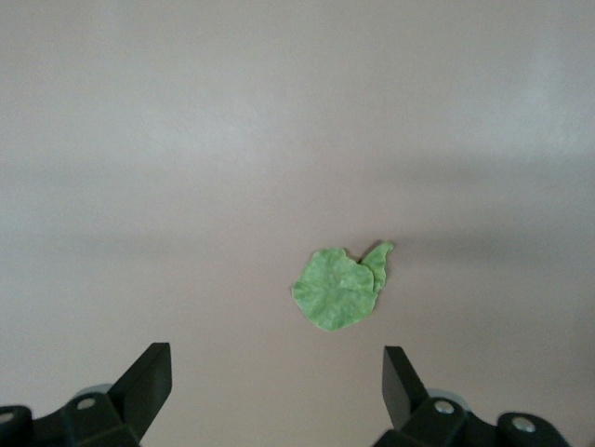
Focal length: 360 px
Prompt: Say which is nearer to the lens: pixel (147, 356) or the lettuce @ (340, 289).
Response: pixel (147, 356)

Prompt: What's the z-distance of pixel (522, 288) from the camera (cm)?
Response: 45.4

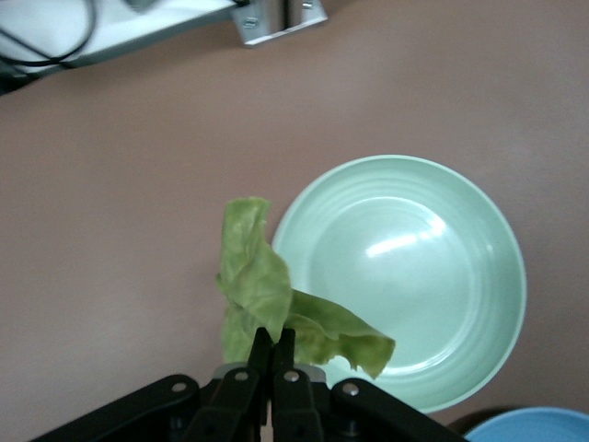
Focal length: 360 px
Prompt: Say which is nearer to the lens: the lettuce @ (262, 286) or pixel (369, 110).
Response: lettuce @ (262, 286)

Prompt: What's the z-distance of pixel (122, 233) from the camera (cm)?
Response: 30.3

